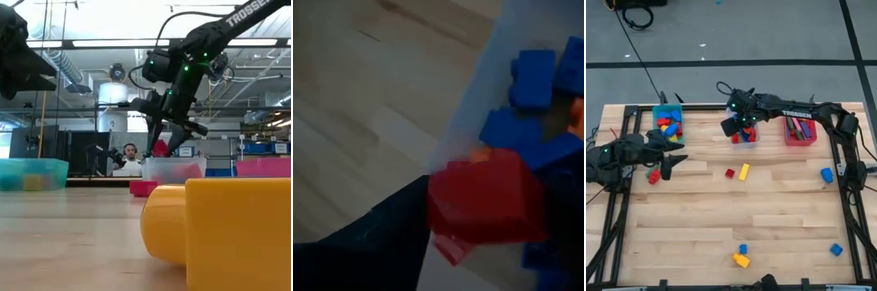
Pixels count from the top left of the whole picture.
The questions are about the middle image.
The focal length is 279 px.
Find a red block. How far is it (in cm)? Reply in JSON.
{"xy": [486, 195], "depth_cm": 8.4}
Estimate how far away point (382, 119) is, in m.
0.21
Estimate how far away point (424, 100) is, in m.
0.20
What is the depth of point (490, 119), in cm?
16.0
